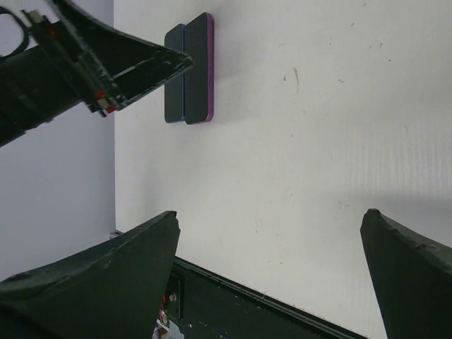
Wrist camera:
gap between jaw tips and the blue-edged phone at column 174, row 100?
40.3 cm

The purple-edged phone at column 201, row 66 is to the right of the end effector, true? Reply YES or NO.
NO

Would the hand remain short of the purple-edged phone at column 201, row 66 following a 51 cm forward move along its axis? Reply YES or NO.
NO

